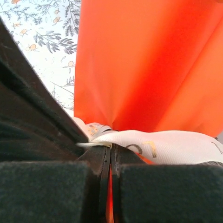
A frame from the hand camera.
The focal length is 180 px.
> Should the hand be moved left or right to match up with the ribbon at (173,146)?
right
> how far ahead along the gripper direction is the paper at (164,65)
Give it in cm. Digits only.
5.1
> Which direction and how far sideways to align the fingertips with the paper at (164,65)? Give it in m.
0.045 right
